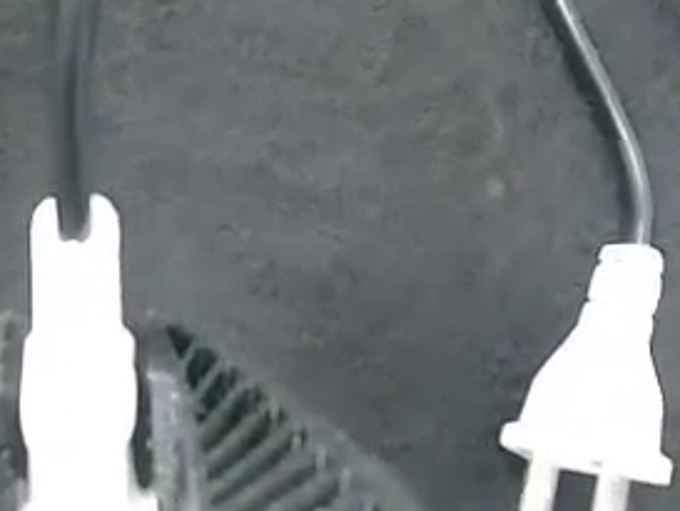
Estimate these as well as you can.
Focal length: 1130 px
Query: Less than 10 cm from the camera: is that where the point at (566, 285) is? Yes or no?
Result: No
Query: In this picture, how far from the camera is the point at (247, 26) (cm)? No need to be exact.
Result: 19 cm
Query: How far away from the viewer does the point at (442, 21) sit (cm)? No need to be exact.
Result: 20 cm
